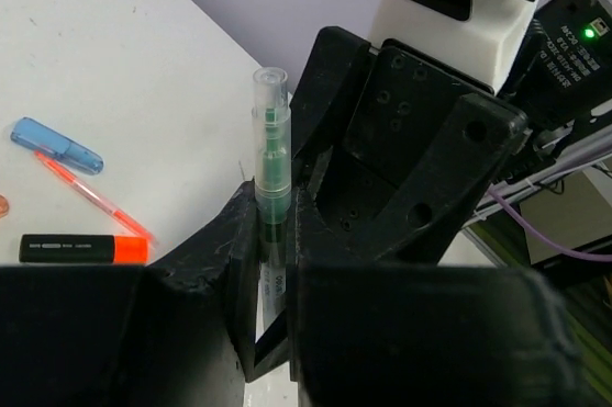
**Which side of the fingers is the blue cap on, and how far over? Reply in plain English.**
The horizontal offset in the image from the tool tip to the blue cap is 23.9 centimeters to the left.

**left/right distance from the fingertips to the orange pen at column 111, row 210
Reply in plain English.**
Lining my fingers up with the orange pen at column 111, row 210 takes a sideways move of 17.2 centimeters to the left.

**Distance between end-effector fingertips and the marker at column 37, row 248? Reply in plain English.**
The gap from the gripper tips to the marker at column 37, row 248 is around 29.2 centimeters.

